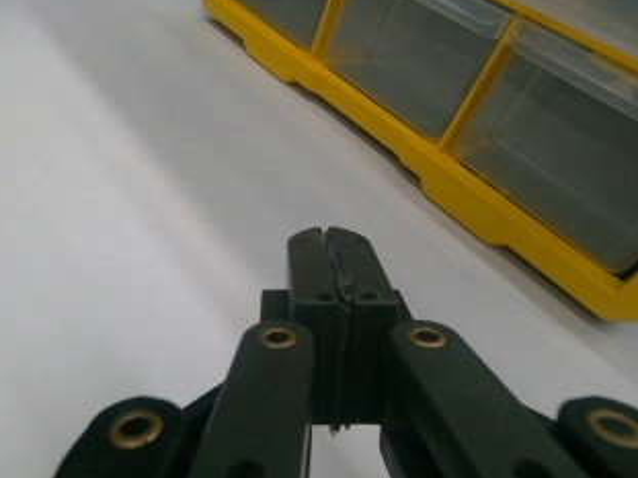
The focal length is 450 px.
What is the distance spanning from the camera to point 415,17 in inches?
10.45

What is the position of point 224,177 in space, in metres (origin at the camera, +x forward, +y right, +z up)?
(0.230, -0.050, 0.032)

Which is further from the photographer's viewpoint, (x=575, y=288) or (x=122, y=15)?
(x=122, y=15)

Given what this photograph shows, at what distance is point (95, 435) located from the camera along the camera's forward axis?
53 millimetres

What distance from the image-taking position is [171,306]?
163 millimetres

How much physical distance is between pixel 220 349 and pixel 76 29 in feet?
0.871

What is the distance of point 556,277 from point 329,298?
0.204 meters

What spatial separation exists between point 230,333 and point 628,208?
0.196 metres

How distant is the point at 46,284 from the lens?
5.94 inches

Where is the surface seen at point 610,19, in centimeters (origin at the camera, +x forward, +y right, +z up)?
(20.7, 12.9, 9.8)

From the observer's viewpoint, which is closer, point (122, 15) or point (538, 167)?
point (538, 167)

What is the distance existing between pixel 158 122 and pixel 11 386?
0.164 meters

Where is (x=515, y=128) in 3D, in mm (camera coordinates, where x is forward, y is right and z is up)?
(247, 105, 60)

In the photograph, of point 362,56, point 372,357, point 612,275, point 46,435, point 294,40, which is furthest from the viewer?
point 294,40

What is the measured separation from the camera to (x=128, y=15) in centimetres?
34.1

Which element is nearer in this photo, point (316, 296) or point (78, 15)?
point (316, 296)

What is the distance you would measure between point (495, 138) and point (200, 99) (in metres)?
0.180

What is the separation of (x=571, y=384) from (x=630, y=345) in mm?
62

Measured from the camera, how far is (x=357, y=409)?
8.3 centimetres

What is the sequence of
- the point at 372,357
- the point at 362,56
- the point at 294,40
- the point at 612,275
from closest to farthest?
1. the point at 372,357
2. the point at 612,275
3. the point at 362,56
4. the point at 294,40

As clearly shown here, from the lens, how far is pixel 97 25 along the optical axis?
0.310m

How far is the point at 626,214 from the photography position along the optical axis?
0.736ft

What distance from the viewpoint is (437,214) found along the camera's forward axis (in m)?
0.273
